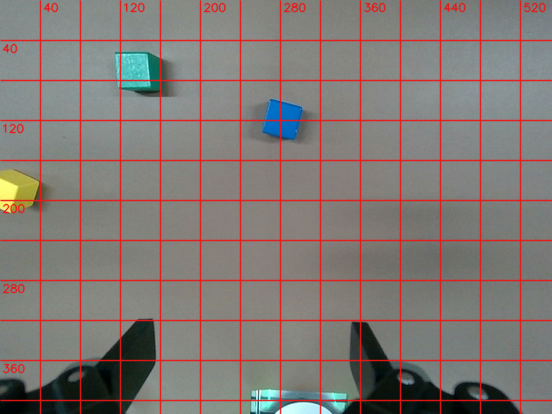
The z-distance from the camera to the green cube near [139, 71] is 47.4cm.
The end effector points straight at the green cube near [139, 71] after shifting 18.5cm left and 21.7cm up.
